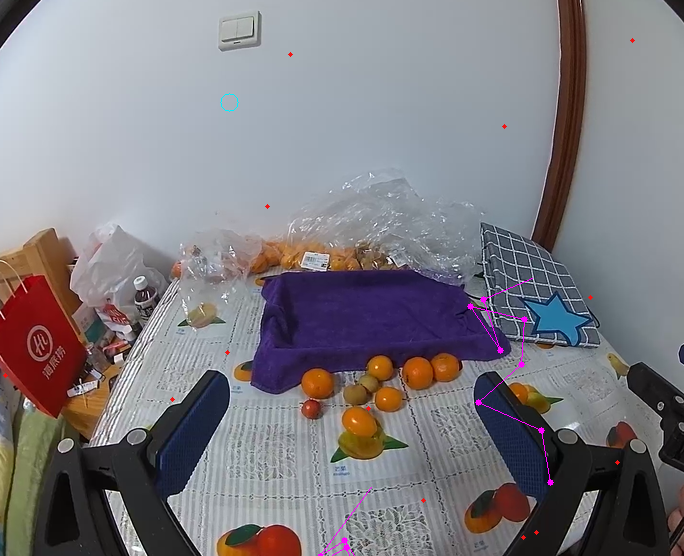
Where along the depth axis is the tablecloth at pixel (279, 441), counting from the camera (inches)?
11.5 in

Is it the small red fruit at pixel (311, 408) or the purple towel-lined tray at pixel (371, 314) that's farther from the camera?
the purple towel-lined tray

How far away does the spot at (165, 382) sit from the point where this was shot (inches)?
13.8 in

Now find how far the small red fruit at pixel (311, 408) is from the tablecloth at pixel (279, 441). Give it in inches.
2.2 in

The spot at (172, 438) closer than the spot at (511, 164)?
yes

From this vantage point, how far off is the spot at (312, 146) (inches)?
23.6 in

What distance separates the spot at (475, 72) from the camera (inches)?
20.2 in

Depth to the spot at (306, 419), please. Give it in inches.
12.8 in

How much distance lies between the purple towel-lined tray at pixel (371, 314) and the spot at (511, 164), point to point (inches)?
21.6 in

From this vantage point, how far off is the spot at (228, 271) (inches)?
20.8 in

